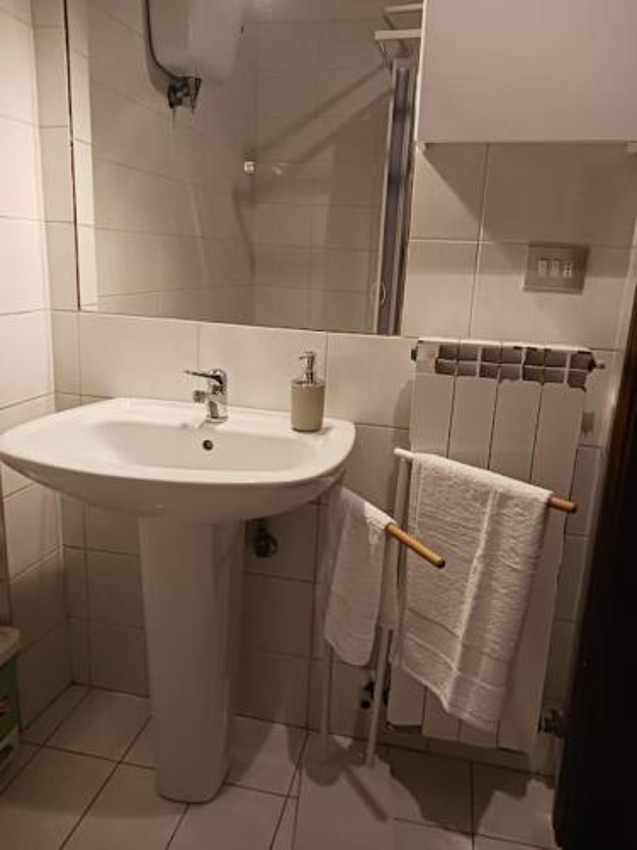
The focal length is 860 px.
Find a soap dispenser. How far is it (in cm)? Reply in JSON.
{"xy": [308, 396], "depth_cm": 173.4}
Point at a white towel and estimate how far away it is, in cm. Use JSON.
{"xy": [471, 583], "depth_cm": 168.2}
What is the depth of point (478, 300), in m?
1.76
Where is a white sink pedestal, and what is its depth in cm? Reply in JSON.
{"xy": [191, 650], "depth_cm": 175.5}
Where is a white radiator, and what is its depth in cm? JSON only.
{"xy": [513, 444], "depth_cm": 170.3}
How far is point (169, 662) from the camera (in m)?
1.77
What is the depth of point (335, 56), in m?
1.90
